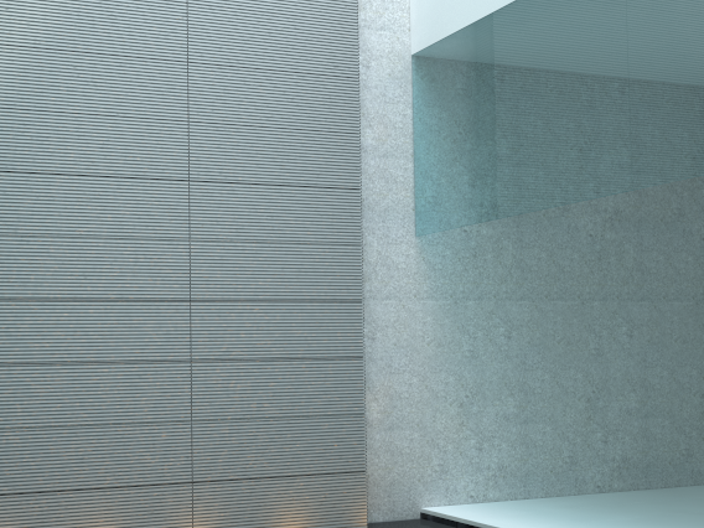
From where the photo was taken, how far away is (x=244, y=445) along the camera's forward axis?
5684 millimetres

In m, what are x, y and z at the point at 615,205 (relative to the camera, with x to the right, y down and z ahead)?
(1.68, -0.37, 7.11)

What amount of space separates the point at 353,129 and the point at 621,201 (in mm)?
2024

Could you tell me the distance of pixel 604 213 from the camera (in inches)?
278

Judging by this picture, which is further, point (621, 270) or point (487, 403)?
point (621, 270)

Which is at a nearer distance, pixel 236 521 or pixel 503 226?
pixel 236 521

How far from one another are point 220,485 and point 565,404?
2.35 meters

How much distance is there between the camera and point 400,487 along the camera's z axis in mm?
6274

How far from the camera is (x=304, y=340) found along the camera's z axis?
5890mm

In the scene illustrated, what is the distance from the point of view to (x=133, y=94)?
5.58m

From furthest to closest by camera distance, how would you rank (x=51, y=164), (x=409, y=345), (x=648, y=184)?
(x=409, y=345) → (x=51, y=164) → (x=648, y=184)

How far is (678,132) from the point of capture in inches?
178

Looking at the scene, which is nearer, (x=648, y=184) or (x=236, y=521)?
(x=648, y=184)

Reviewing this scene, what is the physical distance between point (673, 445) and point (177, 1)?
4171mm

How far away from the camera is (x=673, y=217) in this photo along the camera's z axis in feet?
24.0

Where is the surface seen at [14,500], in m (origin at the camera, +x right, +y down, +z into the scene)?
(-1.61, 1.13, 5.15)

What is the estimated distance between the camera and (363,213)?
631 centimetres

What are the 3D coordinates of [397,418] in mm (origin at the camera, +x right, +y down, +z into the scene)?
(259, 887, 6300)

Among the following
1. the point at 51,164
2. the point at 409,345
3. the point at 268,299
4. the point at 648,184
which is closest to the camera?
the point at 648,184

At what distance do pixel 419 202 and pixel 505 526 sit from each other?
1.91 meters

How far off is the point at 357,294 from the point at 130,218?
132 centimetres

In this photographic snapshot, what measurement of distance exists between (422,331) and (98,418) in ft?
6.56

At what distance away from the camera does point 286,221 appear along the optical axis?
589 centimetres
